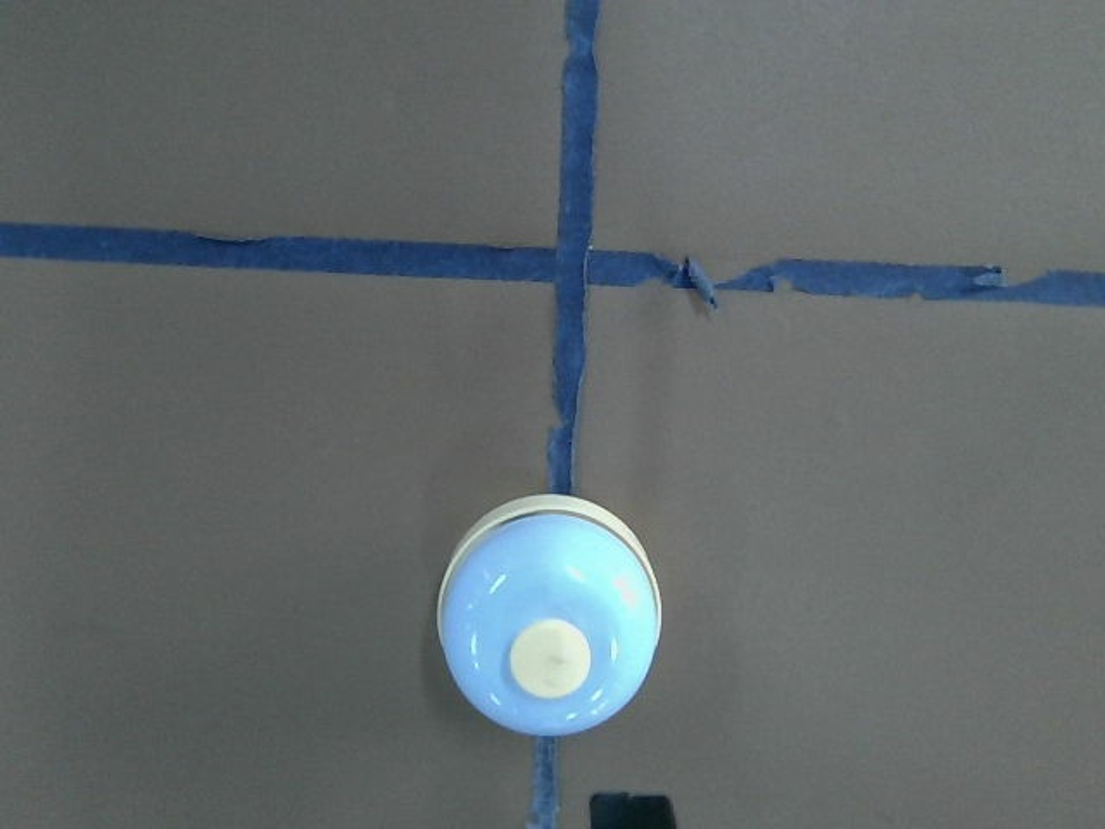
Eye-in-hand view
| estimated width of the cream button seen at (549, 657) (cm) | 2 |
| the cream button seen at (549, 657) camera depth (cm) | 20 |
